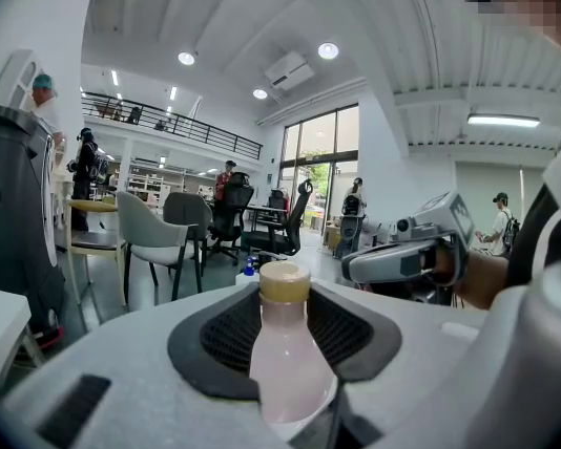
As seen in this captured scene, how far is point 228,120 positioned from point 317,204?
16.491ft

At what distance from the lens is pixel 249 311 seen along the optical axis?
3.39 inches

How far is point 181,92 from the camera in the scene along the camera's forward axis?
4.208 metres

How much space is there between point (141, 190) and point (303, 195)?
7.301 m

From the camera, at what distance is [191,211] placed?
125.4cm

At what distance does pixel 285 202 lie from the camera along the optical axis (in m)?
3.263

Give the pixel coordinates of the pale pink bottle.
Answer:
(285, 353)

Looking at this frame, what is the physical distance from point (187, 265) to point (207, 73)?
6.880 m

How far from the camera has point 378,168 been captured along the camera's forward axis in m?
3.547

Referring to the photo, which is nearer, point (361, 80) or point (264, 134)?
point (361, 80)

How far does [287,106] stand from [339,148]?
2600 millimetres

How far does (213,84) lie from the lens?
453.7 cm

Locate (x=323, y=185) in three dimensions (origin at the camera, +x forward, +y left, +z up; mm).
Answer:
(5335, -1498, 1373)

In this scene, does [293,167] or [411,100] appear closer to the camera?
[411,100]

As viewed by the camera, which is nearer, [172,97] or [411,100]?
[411,100]

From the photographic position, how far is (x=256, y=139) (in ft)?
21.852

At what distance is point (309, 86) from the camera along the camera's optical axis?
14.436 feet

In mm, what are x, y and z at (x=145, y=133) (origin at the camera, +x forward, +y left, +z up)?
(3710, 4408, 2819)
